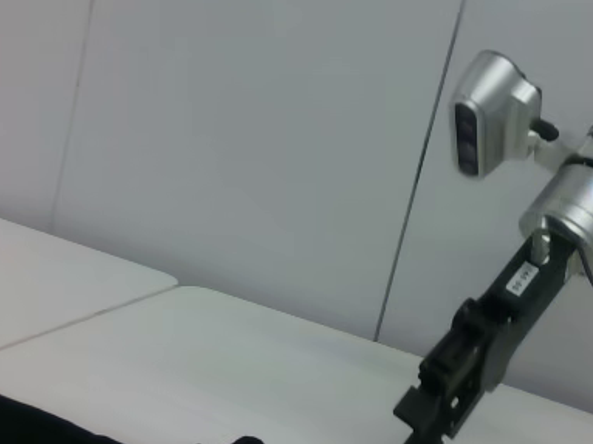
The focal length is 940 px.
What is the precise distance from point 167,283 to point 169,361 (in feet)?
0.709

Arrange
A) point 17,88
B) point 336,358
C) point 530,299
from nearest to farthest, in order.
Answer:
point 530,299 < point 336,358 < point 17,88

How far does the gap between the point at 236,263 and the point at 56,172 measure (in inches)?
8.77

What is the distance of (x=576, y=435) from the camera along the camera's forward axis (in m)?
0.778

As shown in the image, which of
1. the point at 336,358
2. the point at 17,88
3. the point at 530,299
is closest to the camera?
the point at 530,299

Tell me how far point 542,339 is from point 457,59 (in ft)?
0.895

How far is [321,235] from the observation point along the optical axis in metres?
0.937

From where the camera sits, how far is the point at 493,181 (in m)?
0.883

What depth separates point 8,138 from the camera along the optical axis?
1.018 m

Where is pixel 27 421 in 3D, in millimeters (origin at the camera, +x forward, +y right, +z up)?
(552, -158, -117)

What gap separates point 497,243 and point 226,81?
1.016ft

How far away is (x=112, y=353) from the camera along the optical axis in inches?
27.81

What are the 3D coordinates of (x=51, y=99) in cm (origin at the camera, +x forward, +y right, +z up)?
(99.8, -26.0, 13.0)

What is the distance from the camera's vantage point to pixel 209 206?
967 mm

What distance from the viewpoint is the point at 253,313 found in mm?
909

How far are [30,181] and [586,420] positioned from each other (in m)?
0.611

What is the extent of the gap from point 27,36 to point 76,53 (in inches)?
2.33

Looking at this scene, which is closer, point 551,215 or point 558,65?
point 551,215

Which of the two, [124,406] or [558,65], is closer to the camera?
[124,406]

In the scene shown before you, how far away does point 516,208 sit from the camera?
88.0 cm

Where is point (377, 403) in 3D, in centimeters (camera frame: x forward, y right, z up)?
(74.3, 6.3, -14.2)

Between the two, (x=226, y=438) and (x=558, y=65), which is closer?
(x=226, y=438)

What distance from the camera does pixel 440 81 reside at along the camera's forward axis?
0.885 meters
